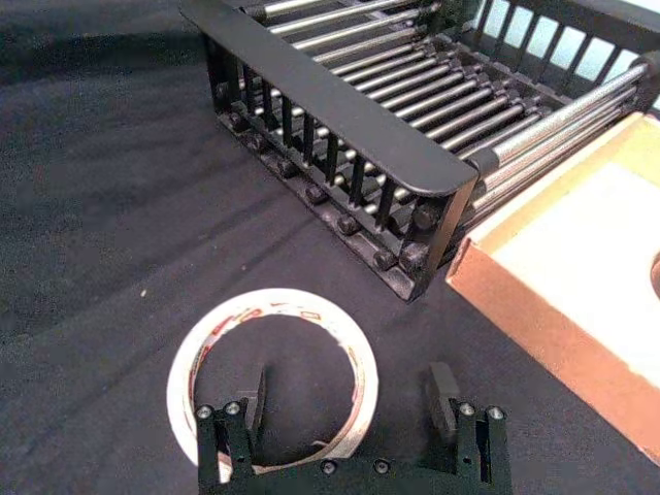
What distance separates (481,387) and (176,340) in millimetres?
150

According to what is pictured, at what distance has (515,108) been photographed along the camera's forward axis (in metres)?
0.331

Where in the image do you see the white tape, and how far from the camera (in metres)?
(273, 371), 0.194 metres

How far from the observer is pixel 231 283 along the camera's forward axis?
224 millimetres

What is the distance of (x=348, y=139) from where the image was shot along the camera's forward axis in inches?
6.56

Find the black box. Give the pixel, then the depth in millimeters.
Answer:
(340,108), 180 millimeters

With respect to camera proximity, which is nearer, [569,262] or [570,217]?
[569,262]

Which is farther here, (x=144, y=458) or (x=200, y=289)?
(x=200, y=289)

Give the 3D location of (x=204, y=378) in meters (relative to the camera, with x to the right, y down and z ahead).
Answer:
(-0.060, 0.059, 0.189)

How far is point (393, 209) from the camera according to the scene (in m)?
0.253

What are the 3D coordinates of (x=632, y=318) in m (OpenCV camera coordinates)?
(0.167, 0.036, 0.223)

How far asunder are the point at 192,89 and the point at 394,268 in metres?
0.249

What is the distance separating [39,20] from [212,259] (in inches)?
15.06

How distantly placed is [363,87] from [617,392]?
27.8cm

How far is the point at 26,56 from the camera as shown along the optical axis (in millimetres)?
368

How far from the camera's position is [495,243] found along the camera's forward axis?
23.1 centimetres

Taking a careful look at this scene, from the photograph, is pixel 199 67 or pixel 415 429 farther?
pixel 199 67

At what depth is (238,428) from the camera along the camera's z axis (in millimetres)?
150

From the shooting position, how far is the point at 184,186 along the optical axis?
10.71 inches
